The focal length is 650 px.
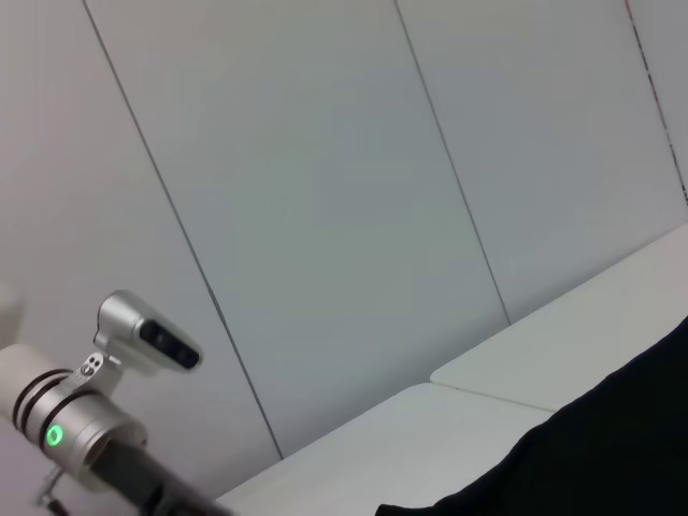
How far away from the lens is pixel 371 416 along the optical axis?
822mm

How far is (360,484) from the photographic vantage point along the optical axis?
0.664 m

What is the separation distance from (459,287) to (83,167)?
1.695ft

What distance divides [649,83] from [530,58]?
0.222 m

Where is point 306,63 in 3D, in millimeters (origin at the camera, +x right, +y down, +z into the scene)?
(-54, -247, 824)

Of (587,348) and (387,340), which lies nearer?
(587,348)

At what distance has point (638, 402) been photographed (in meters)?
0.587

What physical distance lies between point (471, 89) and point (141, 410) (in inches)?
23.81

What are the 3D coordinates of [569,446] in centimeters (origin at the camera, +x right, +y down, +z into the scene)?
(18.8, 16.0, 56.3)

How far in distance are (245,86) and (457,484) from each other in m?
0.515

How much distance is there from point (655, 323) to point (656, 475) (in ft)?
1.004

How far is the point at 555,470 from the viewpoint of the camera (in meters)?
0.537

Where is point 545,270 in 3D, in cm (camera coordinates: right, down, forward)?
(29.3, 1.6, 97.8)

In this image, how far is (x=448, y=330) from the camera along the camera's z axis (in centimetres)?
93.2

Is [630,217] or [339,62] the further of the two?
[630,217]

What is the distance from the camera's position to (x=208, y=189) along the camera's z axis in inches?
31.25

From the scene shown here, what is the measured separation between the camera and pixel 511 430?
64.4 centimetres

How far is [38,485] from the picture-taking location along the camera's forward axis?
0.749 metres

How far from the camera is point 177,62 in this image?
0.767 m

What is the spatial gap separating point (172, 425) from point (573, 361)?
0.481 metres

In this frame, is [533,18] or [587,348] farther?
[533,18]
